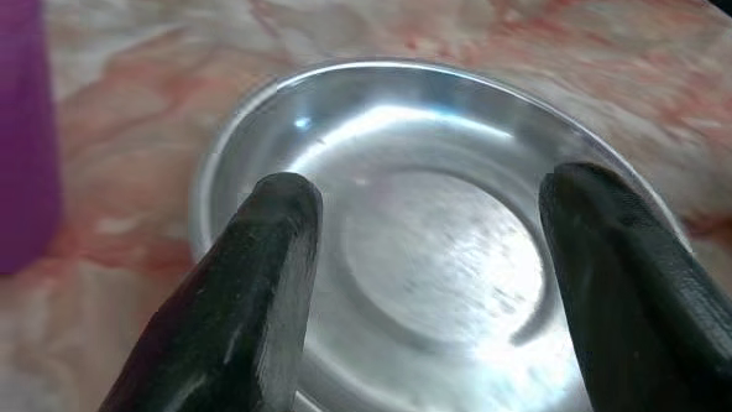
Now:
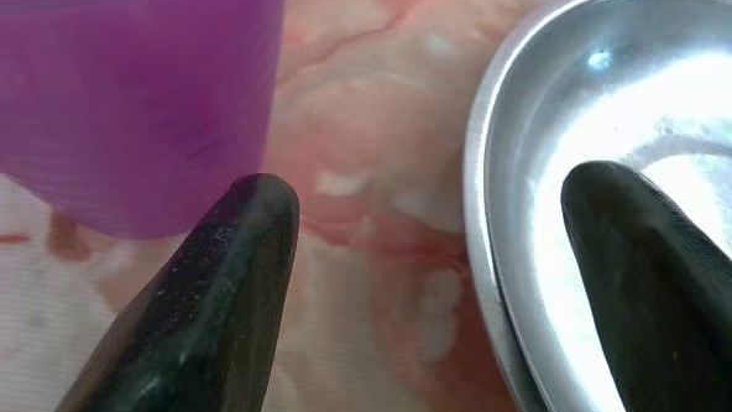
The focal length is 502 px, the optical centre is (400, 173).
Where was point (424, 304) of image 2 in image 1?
hidden
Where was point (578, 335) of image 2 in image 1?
hidden
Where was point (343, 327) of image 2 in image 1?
[115, 323]
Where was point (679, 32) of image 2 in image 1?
[380, 92]
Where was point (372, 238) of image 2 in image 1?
[144, 258]
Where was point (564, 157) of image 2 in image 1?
hidden
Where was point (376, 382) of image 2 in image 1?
hidden
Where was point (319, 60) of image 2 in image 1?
[105, 139]
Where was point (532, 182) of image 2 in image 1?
hidden
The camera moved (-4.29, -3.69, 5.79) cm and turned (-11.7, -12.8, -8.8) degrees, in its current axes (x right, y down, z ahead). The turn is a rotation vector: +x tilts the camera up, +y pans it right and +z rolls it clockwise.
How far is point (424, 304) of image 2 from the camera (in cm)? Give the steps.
Match in image 1: hidden, so can't triangulate
Depth by eye ≈ 13.1 cm
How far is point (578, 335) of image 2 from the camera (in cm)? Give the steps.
Match in image 1: hidden, so can't triangulate
Depth by eye ≈ 12.9 cm
